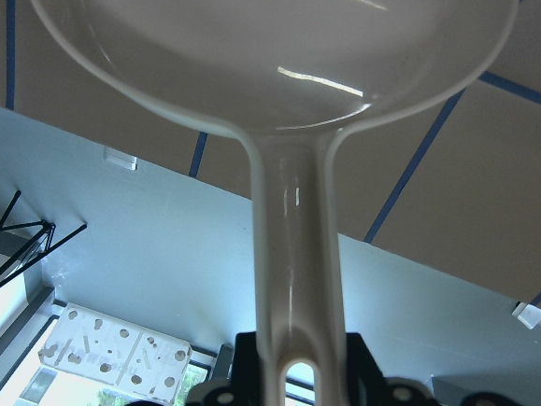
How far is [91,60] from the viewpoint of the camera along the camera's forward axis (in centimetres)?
17.9

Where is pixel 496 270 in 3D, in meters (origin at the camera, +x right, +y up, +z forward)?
(0.277, -0.083, 0.534)

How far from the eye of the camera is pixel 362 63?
23.0cm

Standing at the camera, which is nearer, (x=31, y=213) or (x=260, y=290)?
(x=260, y=290)

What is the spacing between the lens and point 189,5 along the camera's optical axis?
219 mm

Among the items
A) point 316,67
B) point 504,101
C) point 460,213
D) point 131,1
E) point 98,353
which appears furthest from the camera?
point 98,353

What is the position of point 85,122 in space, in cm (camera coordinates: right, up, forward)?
(-22.1, 9.6, 51.6)

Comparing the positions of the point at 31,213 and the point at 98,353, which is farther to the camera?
the point at 98,353

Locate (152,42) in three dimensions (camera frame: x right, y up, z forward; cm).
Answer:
(-5.9, 8.1, 21.8)

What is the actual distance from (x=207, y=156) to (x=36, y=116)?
214mm

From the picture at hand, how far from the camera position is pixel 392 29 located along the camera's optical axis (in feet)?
0.741

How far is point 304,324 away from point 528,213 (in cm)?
44.6

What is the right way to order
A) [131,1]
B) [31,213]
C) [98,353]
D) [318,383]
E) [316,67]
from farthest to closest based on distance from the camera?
[98,353] > [31,213] > [316,67] > [131,1] > [318,383]

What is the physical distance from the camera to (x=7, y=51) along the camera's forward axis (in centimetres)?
48.5

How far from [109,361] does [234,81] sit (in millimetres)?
1849

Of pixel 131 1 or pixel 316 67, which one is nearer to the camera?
pixel 131 1

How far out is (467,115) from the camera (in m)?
0.445

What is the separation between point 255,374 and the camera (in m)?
0.129

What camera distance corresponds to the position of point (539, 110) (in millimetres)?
433

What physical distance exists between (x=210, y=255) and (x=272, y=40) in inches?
54.50

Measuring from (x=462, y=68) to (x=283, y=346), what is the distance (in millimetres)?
144

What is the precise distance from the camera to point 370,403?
0.118 meters
